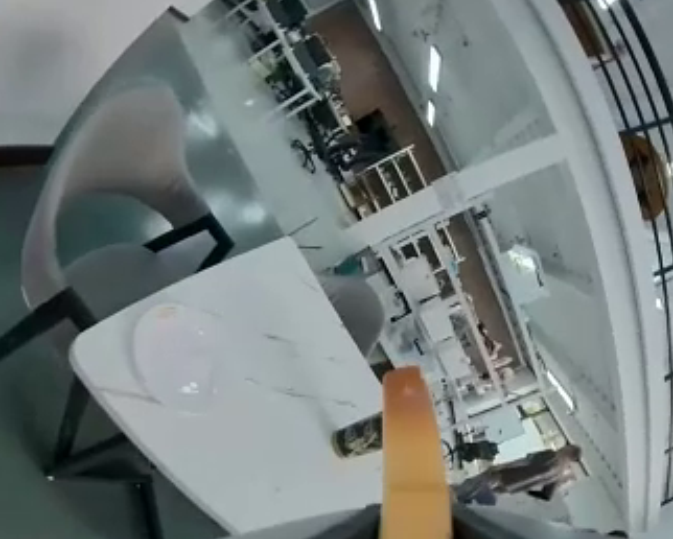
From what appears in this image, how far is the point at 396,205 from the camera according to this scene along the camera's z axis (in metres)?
2.46

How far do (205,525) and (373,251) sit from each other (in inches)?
80.41

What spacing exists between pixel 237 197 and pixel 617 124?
3.26m

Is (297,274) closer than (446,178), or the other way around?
(297,274)

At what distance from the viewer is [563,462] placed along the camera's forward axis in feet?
6.83

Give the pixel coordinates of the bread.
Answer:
(414, 494)

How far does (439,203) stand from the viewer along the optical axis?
237.5cm

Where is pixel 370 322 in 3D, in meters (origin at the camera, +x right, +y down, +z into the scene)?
(0.133, 0.208, 1.234)

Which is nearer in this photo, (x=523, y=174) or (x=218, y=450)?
(x=218, y=450)

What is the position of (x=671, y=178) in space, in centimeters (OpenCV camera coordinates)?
(291.8, -106.7, 194.2)

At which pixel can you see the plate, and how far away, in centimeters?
[187, 345], 41.8 centimeters

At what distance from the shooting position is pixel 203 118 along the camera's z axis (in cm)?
276.1

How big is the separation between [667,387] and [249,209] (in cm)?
459.9

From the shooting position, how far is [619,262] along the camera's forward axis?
6.612ft

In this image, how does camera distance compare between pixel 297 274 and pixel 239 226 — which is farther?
pixel 239 226

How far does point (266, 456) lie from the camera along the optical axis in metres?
0.42

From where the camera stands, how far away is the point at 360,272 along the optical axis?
7.880ft

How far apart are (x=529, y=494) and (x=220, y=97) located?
559.7cm

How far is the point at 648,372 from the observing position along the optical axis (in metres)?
1.96
